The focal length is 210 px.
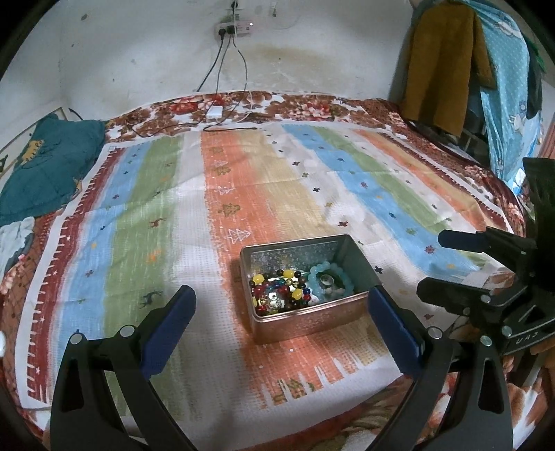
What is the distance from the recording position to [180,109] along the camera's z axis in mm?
803

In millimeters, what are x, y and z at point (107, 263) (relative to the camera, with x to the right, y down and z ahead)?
(-285, 56, 260)

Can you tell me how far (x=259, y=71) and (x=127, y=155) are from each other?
2.547 ft

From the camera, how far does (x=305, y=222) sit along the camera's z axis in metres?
0.38

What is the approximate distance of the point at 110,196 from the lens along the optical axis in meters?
0.39

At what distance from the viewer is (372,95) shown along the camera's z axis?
1.14 metres

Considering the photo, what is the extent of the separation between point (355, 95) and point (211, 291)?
1.40 meters

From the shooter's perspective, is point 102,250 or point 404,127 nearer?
point 102,250

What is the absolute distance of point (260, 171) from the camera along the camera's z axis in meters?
0.49

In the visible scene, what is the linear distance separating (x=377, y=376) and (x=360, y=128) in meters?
1.03

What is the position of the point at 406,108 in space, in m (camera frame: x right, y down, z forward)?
(0.774, -0.750, 1.004)

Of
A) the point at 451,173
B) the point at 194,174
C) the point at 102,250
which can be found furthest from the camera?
the point at 451,173

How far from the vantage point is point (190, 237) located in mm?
323

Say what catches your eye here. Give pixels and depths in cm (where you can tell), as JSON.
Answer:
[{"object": "multicoloured glass-bead bracelet", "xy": [277, 288]}, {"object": "brown floral cover", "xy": [312, 107], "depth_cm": 94.7}, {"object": "pale turquoise bead bracelet", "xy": [330, 273]}, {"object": "lidless rectangular silver metal tin", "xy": [305, 318], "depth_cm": 19.3}]

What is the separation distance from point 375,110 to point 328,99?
296 millimetres

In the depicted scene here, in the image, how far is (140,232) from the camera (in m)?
0.32

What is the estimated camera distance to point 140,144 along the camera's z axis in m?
0.60

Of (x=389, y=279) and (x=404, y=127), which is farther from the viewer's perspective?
(x=404, y=127)
